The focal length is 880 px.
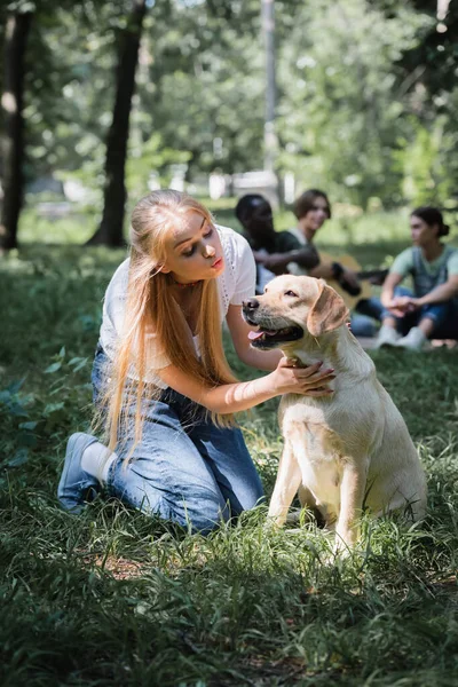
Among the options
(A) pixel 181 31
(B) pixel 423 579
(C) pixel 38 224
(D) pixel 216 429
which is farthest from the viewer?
(A) pixel 181 31

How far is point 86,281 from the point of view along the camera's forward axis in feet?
33.9

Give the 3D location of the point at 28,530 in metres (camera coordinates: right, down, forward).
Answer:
(-0.83, 0.77, 3.63)

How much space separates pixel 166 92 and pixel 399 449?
3557cm

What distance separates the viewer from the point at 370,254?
582 inches

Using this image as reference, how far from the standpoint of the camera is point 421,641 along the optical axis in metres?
2.68

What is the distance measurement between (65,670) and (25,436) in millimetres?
2235

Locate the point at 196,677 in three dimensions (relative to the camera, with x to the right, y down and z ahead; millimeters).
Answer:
(-94, 965, 2547)

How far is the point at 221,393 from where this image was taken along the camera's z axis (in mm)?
3596

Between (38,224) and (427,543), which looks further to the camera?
(38,224)

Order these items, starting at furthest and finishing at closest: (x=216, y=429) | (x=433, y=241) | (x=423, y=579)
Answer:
(x=433, y=241), (x=216, y=429), (x=423, y=579)

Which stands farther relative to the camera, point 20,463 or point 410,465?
point 20,463

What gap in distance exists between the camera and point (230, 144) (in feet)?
134

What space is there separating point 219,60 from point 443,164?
83.6 feet

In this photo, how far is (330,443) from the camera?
10.8ft

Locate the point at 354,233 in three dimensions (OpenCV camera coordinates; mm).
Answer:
(2716, -2394, 19078)

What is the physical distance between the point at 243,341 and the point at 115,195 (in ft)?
38.8

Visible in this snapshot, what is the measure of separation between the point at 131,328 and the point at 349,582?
1.30m

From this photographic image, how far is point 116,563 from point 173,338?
93cm

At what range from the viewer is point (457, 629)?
2.75m

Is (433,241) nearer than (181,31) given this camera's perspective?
Yes

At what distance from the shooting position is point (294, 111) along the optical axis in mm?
25391

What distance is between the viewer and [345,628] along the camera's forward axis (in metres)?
2.87
